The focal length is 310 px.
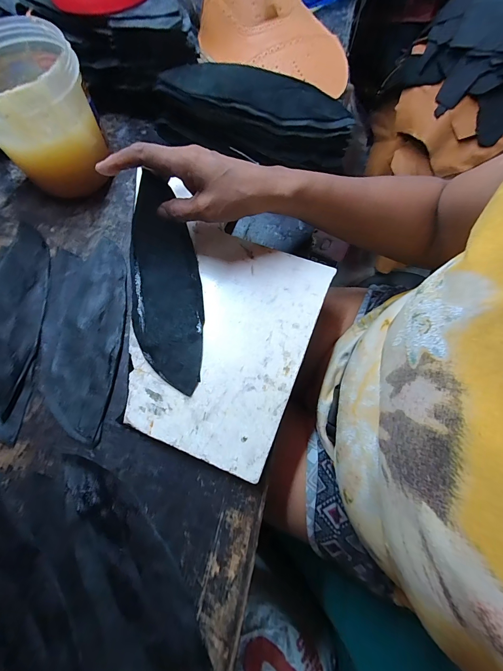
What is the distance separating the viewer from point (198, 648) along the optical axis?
0.240m

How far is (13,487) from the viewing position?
0.274 metres

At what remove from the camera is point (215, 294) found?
12.32 inches

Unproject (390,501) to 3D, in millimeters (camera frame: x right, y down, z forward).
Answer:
(89, 107, 205)

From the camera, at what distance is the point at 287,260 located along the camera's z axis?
32.5 centimetres

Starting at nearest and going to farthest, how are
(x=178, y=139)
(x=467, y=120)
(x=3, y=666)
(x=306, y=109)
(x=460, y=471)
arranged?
(x=460, y=471)
(x=3, y=666)
(x=306, y=109)
(x=178, y=139)
(x=467, y=120)

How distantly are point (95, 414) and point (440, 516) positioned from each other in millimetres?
278

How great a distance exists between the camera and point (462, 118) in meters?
0.710

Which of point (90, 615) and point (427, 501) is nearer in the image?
point (427, 501)

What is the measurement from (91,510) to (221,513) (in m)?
0.114

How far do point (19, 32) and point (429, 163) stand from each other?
859mm

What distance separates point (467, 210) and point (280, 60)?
1.157ft

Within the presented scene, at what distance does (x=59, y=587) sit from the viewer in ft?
0.819

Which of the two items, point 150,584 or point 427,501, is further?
point 150,584

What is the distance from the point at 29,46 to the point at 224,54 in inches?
10.84

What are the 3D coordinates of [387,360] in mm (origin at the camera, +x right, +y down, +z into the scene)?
(101, 18, 233)

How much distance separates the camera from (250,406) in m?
0.278

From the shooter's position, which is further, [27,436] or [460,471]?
[27,436]

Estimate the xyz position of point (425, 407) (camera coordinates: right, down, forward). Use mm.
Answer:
(103, 42, 187)

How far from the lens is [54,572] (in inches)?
10.00

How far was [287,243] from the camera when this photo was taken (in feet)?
1.187

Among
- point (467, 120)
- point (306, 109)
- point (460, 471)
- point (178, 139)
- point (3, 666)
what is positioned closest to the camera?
point (460, 471)

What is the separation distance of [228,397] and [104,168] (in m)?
0.230
